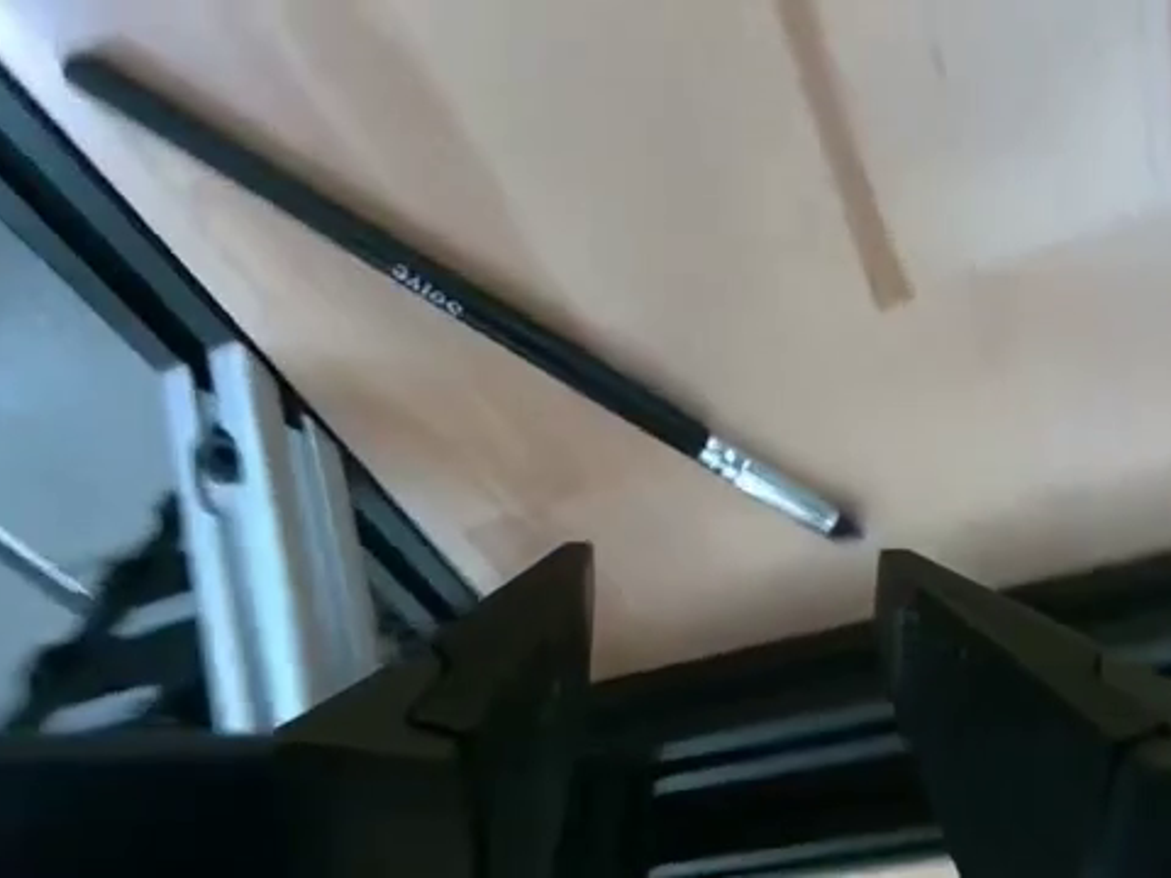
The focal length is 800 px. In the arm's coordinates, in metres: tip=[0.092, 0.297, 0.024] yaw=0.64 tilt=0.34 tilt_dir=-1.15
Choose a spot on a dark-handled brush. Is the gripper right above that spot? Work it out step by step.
Dark-handled brush: at (533, 340)
Going straight down, the gripper lands at: (744, 398)
Error right in the picture ~ -0.036 m
Error up in the picture ~ 0.013 m
Picture right, in the arm's axes = (cos(yaw), sin(yaw)) = (cos(0.64), sin(0.64)) = (0.802, 0.597)
Picture up, in the arm's axes = (-sin(yaw), cos(yaw)) = (-0.597, 0.802)
Move = error right * picture right + error up * picture up = -0.036 * (0.802, 0.597) + 0.013 * (-0.597, 0.802) = (-0.037, -0.011) m
Target = tip + move = (0.092, 0.297) + (-0.037, -0.011) = (0.055, 0.286) m
Length of the move = sqrt((-0.037)**2 + (-0.011)**2) = 0.039 m
Lined up (within 0.02 m)? 0.039 >= 0.02, so no
